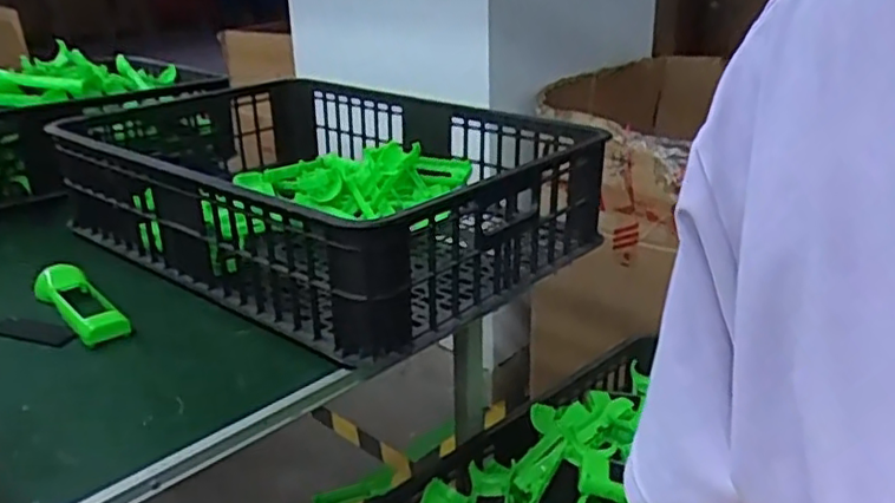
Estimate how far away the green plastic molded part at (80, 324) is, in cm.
73.6
